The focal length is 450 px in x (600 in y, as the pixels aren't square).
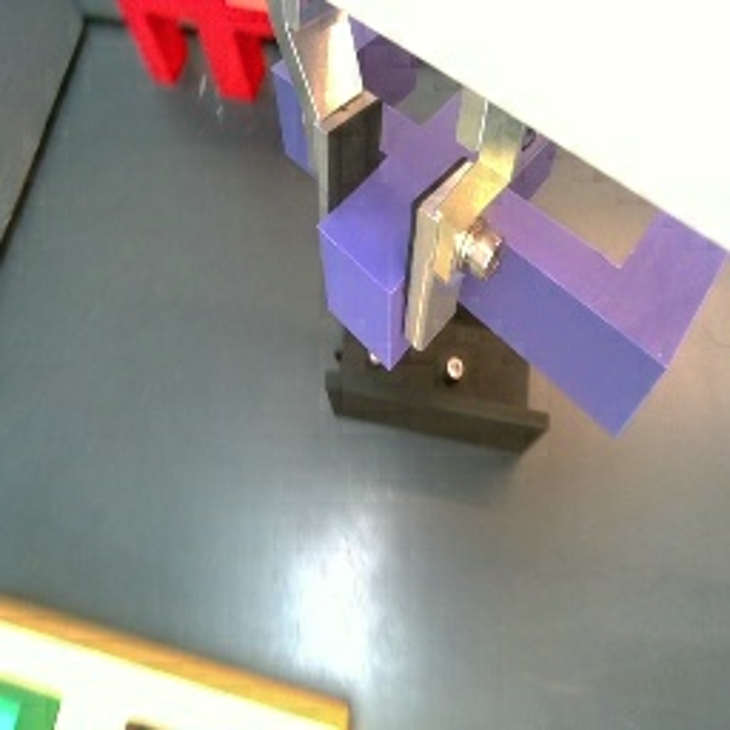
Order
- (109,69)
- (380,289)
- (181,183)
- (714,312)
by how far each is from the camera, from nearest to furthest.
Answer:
(380,289)
(714,312)
(181,183)
(109,69)

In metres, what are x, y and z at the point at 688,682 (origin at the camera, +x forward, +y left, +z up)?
(0.240, -0.180, -0.128)

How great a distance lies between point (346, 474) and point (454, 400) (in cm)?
8.2

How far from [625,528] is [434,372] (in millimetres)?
132

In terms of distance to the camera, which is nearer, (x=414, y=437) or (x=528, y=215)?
(x=528, y=215)

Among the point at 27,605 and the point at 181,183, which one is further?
the point at 181,183

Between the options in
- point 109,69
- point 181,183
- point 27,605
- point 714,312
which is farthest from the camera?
point 109,69

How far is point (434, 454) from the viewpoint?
0.281 metres

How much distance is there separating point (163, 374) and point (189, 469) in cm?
5.5

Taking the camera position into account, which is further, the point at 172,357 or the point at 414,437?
the point at 172,357

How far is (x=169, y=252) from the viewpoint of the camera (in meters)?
0.333

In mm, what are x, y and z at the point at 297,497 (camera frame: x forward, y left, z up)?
(280, 37, -61)

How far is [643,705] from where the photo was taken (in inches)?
9.42

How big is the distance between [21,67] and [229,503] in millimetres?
317

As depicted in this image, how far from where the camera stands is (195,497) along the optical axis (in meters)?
0.285

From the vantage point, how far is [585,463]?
0.897 ft

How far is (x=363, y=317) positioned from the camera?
153 millimetres

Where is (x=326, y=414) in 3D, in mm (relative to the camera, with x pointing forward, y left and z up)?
(293, 20, -23)

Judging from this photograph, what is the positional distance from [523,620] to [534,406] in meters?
0.097

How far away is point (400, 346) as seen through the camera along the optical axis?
155 millimetres

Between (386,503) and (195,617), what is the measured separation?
12.6 cm

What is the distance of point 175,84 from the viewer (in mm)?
376

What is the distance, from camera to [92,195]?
352mm
